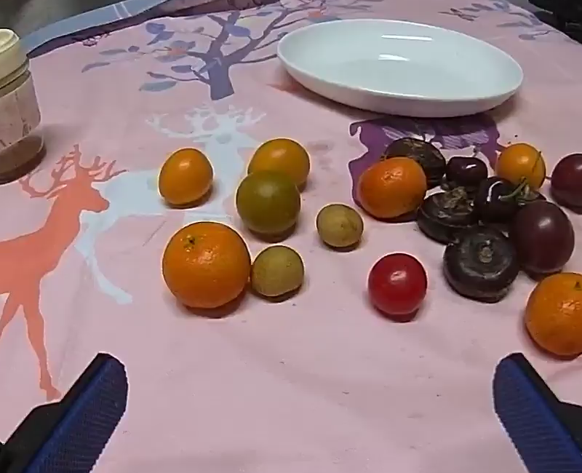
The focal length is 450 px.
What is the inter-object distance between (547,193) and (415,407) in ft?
0.688

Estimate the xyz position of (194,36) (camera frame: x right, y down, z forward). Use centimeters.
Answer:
(-13.9, -28.3, 58.1)

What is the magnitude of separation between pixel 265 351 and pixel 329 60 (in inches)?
14.45

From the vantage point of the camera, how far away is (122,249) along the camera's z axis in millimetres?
262

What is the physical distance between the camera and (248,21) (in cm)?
61.6

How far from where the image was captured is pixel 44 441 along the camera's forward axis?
0.232ft

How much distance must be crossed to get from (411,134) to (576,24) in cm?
122.8

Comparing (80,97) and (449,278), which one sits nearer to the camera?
(449,278)

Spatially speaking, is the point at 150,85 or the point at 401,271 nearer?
the point at 401,271

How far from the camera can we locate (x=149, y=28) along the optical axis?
60.8 cm

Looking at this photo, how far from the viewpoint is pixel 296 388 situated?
0.619 ft

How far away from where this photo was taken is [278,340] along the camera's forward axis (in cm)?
21.1

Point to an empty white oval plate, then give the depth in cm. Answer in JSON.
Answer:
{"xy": [399, 67], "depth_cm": 46.0}

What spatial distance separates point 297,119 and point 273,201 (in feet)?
0.472

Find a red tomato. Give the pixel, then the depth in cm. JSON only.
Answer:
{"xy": [396, 285], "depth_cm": 20.9}

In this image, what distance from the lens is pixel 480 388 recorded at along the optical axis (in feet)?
0.592

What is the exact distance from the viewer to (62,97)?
449 mm

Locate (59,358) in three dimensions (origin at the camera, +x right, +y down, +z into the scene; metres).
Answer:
(-0.120, 0.062, 0.203)

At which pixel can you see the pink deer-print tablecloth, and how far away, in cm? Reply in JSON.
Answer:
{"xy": [315, 447], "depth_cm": 16.5}
